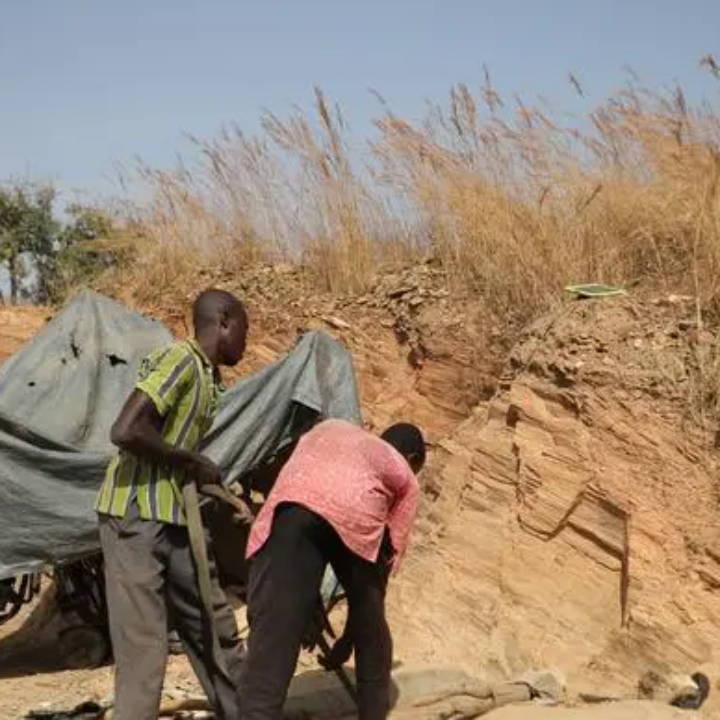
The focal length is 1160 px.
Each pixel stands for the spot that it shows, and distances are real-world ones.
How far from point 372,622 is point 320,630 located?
62 cm

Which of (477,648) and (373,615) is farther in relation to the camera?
(477,648)

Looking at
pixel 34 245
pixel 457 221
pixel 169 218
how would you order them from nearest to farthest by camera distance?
pixel 457 221, pixel 169 218, pixel 34 245

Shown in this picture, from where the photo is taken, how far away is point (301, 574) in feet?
13.2

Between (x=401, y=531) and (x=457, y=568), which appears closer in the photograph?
(x=401, y=531)

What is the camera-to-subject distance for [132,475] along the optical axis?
13.3ft

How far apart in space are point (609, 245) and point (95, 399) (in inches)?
121

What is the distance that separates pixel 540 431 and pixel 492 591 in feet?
2.83

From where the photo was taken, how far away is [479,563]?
6.05m

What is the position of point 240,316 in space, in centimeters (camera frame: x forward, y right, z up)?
(422, -43, 16)

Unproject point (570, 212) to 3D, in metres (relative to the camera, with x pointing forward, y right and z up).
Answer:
(6.97, 1.26, 0.88)

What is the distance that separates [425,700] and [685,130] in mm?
3742

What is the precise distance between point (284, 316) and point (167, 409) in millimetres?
4052

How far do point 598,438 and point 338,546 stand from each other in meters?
2.04

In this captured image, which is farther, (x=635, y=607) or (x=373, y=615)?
(x=635, y=607)

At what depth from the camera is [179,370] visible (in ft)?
13.2

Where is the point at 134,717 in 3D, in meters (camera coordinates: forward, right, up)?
(3.99, -0.78, -1.24)

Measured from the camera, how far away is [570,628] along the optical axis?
563 cm

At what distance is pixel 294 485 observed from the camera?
406 cm

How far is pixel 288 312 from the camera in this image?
8048 millimetres

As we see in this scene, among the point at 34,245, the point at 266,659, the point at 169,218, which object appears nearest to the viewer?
the point at 266,659

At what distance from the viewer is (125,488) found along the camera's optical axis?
4051 mm

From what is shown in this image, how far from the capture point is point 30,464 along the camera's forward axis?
6110mm
